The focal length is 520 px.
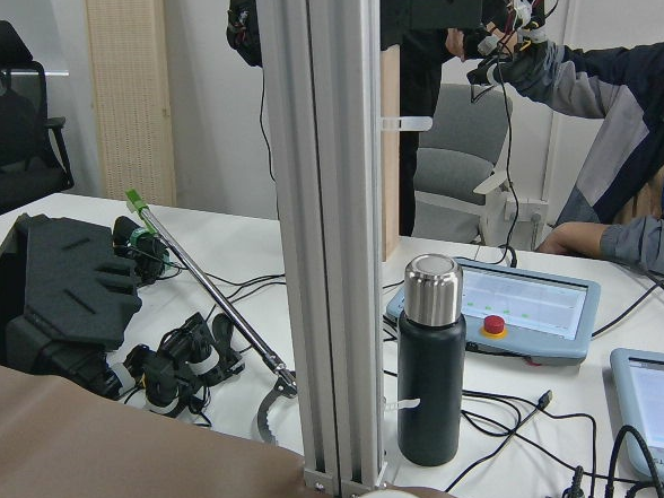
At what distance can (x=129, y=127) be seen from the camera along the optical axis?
2.52 meters

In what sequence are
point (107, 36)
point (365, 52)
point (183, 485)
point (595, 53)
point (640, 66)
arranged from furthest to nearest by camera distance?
point (107, 36) → point (595, 53) → point (640, 66) → point (183, 485) → point (365, 52)

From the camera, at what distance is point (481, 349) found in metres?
0.77

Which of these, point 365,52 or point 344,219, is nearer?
point 365,52

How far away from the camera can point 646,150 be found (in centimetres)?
108.7

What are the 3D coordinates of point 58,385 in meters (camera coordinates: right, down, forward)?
(-0.307, 0.154, 0.592)

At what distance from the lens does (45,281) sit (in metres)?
0.71

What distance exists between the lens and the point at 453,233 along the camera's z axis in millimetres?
1901

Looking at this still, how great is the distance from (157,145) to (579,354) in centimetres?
226.2

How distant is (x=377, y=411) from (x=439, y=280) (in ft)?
0.49

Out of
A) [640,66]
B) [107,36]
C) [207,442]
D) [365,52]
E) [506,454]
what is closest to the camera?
[365,52]

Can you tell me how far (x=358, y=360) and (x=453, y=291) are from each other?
0.557ft

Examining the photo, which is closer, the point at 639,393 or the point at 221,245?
the point at 639,393

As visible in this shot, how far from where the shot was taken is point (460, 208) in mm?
2086

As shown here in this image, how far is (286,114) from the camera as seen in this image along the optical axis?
309mm

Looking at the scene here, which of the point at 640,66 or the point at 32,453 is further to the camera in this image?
the point at 640,66

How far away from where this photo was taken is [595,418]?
64.4cm

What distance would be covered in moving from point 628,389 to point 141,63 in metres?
2.39

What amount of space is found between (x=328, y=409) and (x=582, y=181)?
3.433 ft

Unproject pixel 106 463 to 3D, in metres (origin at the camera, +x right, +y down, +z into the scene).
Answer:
(-0.211, 0.201, 0.493)

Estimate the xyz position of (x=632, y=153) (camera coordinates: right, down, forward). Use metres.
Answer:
(0.647, -0.207, 1.110)

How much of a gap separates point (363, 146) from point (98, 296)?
22.83 inches

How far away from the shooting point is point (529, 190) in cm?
220.2
